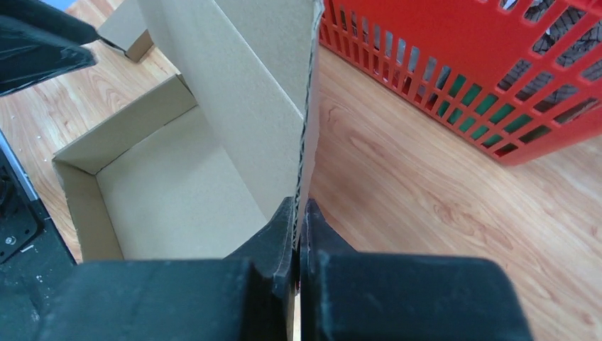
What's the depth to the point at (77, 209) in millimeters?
About 350mm from the camera.
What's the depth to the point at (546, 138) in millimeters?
I'd estimate 242mm.
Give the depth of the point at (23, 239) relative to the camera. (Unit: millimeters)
That's 400mm.
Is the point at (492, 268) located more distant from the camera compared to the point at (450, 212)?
No
